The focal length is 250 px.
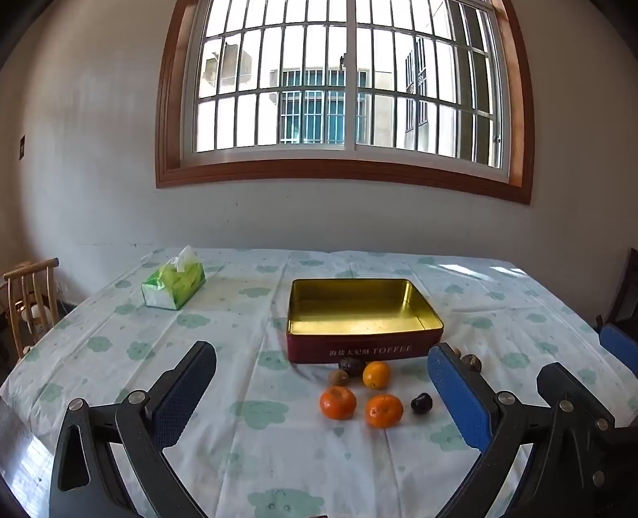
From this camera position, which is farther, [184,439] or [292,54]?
[292,54]

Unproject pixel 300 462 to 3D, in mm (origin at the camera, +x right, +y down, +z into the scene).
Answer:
(-20, 203, 191)

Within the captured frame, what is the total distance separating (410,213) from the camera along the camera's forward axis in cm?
83.4

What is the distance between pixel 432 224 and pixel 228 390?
2.703 feet

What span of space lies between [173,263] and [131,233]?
735 mm

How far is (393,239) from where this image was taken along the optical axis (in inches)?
34.22

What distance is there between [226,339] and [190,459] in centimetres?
21.7

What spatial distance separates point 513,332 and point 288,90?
1142 millimetres

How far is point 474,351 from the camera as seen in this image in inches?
13.44

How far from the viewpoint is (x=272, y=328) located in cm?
41.1

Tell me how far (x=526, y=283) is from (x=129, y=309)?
1.058m

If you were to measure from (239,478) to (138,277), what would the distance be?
1.959 ft

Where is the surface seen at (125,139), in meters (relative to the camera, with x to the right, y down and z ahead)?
(-0.854, -0.541, 0.779)

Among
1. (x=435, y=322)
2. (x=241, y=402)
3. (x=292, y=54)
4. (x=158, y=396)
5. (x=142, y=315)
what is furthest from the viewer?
(x=292, y=54)

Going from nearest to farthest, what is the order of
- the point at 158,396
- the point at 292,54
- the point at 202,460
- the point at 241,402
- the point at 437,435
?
the point at 158,396 → the point at 202,460 → the point at 437,435 → the point at 241,402 → the point at 292,54

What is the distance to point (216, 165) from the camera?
2.657 feet

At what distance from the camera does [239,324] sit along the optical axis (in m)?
0.417

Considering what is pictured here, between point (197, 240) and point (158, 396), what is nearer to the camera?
point (158, 396)

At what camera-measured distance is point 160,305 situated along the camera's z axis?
43.8cm

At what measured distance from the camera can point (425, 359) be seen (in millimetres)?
339

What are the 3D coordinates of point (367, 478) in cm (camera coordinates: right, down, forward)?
(4.6, 21.1, 17.1)

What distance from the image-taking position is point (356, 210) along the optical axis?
2.777 ft

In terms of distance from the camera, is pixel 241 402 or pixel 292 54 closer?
pixel 241 402
